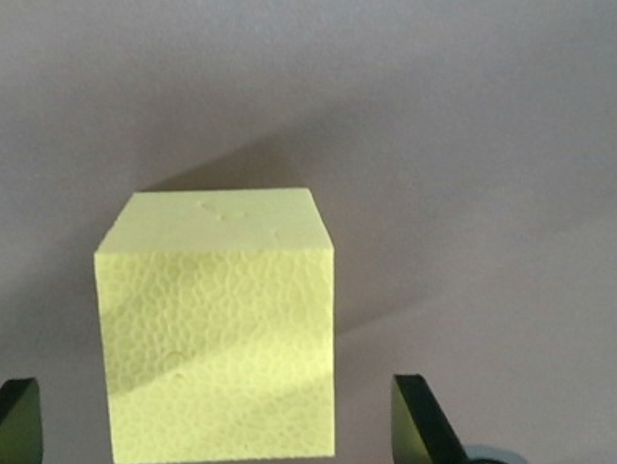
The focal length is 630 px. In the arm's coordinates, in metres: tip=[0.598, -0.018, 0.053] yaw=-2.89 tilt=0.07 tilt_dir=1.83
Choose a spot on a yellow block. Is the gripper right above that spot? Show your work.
Yellow block: pixel (212, 280)
Spot straight below the gripper: (217, 384)
Gap right in the image ≈ -0.001 m
Gap up in the image ≈ 0.029 m
Image right, in the arm's axes = (cos(yaw), sin(yaw)) = (cos(-2.89), sin(-2.89)) = (-0.969, -0.249)
Image up, in the arm's axes = (-sin(yaw), cos(yaw)) = (0.249, -0.969)
Move = gap right × image right + gap up × image up = -0.001 × (-0.969, -0.249) + 0.029 × (0.249, -0.969) = (0.008, -0.028) m
New position = tip + move = (0.598, -0.018) + (0.008, -0.028) = (0.606, -0.046) m
Distance to move = √(0.008² + (-0.028)²) = 0.029 m
Lined up (within 0.02 m)? 0.029 ≥ 0.02, so no
